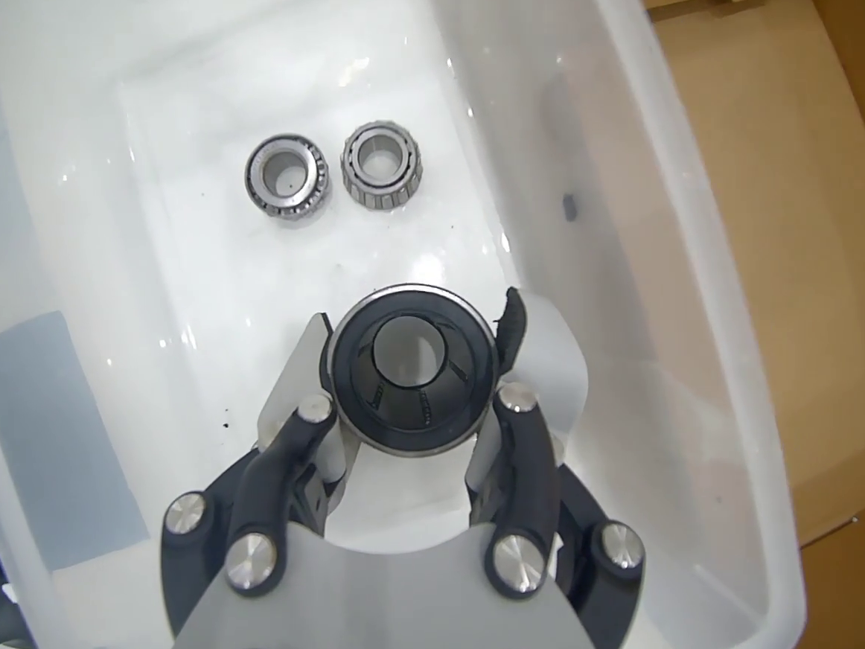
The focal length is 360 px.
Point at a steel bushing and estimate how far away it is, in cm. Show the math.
Position in the image: (381, 164)
Edges: (374, 121), (388, 208)
Apparent size = √((388 - 374)² + (208 - 121)²) = 88 px
Actual size ≈ 3.8 cm
Depth = focal length × actual size / apparent size = 360 × 3.8 / 88 = 15.5 cm
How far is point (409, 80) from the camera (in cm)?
17.0
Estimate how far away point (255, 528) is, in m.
0.062
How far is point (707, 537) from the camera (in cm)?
9.8
